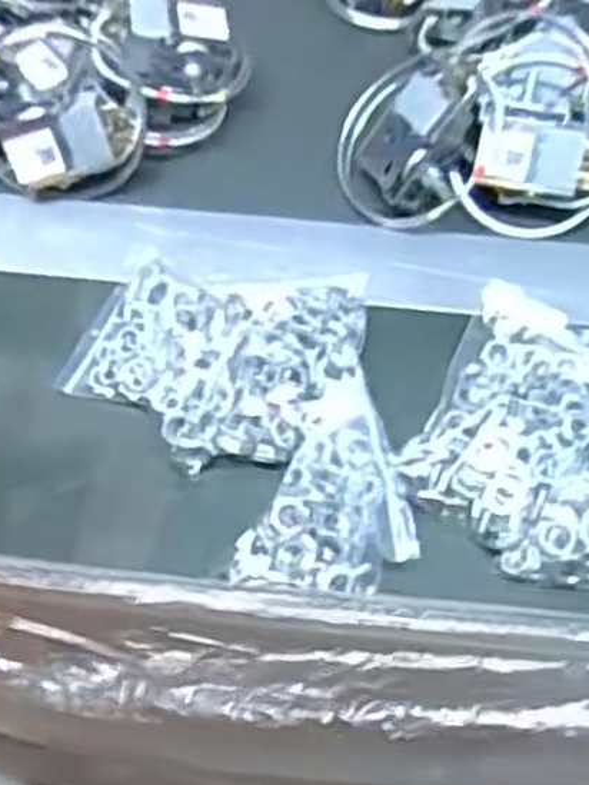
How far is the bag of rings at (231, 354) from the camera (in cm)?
44.0
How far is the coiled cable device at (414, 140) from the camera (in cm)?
48.1
